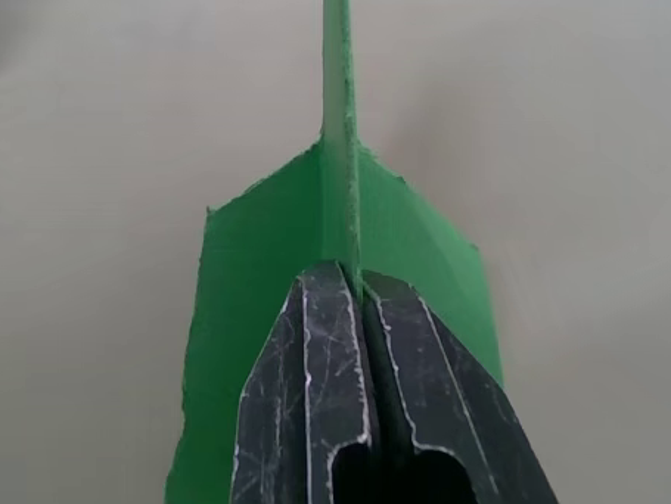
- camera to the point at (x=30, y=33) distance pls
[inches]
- The point at (x=30, y=33) sits about 7.0 in away.
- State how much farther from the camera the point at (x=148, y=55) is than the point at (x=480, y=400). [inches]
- Just about 4.2 in.
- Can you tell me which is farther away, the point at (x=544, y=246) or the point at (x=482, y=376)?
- Looks like the point at (x=544, y=246).
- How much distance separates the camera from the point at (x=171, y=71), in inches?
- Around 6.7 in.
